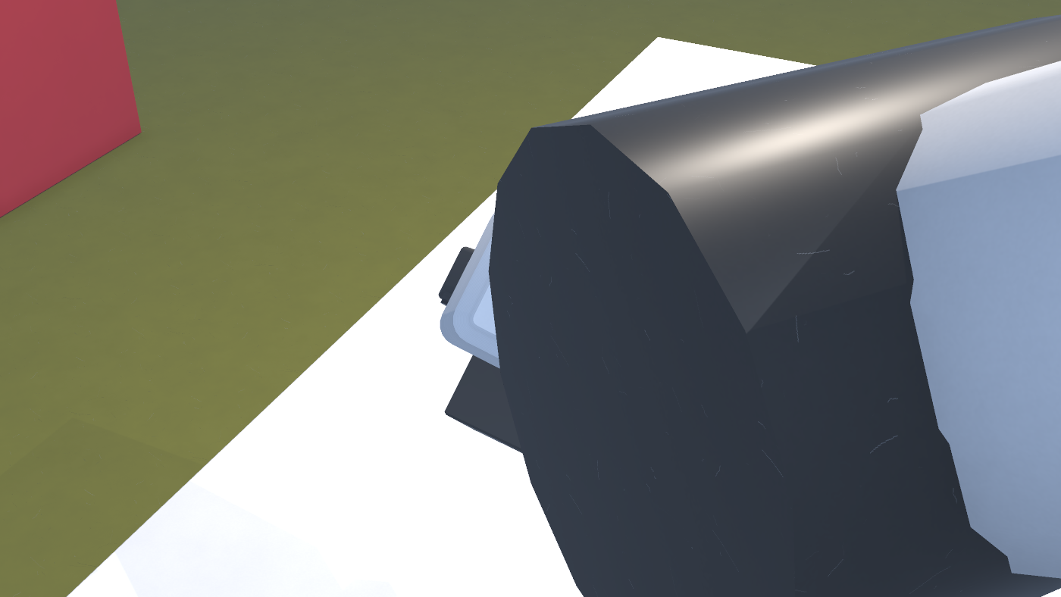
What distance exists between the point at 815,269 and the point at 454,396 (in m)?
0.31

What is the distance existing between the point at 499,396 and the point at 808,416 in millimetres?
302

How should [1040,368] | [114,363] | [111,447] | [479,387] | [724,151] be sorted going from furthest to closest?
1. [114,363]
2. [111,447]
3. [479,387]
4. [724,151]
5. [1040,368]

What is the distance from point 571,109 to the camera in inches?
97.62

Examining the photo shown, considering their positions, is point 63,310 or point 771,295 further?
point 63,310

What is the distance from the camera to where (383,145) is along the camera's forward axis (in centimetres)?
235.6

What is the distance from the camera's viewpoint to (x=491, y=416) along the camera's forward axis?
0.46m

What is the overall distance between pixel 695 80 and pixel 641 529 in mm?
786

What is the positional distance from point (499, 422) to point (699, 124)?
0.28m

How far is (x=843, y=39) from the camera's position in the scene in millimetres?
2765

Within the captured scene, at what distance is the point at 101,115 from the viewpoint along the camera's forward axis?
7.507ft

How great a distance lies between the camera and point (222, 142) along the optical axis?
2.37 metres

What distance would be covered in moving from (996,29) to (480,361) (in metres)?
0.27

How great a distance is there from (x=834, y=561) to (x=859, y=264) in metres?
0.04

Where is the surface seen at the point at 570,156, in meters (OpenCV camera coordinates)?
(0.006, -0.022, 0.199)

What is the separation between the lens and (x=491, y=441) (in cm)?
61.3

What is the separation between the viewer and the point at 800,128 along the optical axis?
18.8cm

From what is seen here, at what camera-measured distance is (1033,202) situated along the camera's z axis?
0.521ft

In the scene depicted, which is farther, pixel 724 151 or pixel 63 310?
pixel 63 310

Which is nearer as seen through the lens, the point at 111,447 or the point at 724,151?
the point at 724,151

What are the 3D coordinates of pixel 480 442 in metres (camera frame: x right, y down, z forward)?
(-0.024, 0.070, 0.613)

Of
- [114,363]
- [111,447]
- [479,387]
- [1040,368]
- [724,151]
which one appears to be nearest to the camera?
[1040,368]

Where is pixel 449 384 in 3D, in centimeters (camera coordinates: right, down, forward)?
(-4.2, 4.4, 65.1)
